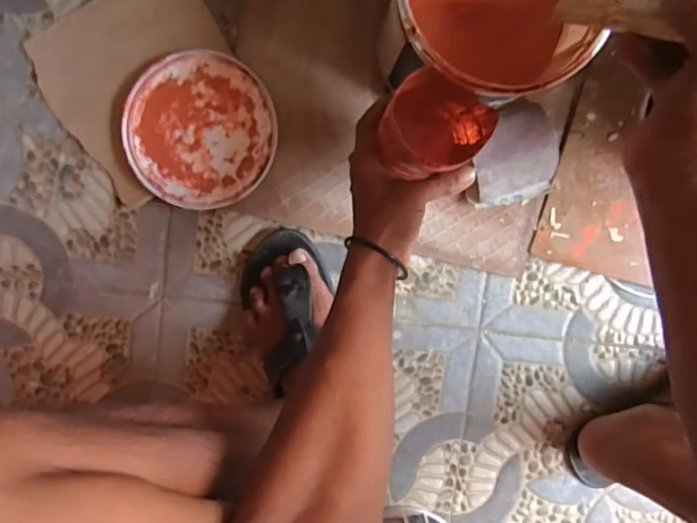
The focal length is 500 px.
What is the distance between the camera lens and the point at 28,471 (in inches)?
9.25

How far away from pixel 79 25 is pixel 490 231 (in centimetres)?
53.5

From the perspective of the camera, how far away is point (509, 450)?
0.66m

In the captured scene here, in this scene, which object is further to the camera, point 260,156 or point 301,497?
point 260,156

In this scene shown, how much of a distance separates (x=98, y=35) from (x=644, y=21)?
0.54 metres

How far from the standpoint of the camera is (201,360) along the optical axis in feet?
2.06

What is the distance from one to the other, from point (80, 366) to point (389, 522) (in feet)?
1.43

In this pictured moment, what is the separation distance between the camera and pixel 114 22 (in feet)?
1.84

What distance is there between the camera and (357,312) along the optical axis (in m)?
0.40

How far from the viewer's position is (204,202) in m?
0.58

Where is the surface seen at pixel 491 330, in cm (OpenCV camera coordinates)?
(17.9, 8.7, 63.9)

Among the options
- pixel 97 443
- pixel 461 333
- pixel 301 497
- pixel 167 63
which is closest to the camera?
pixel 97 443

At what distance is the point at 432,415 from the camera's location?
2.136 feet

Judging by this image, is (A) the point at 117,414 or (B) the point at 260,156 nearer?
(A) the point at 117,414

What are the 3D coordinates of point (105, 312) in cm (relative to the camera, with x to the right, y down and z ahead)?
(-30.1, 6.3, 61.2)

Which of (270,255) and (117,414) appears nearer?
(117,414)

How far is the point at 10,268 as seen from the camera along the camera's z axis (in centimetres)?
60.0

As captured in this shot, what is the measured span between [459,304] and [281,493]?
0.38 metres

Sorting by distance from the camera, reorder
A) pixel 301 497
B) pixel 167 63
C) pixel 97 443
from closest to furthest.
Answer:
pixel 97 443
pixel 301 497
pixel 167 63

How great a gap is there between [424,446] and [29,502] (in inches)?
20.18

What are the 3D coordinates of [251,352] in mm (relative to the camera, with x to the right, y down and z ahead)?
(-120, 112, 618)

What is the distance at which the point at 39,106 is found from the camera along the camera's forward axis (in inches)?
22.64
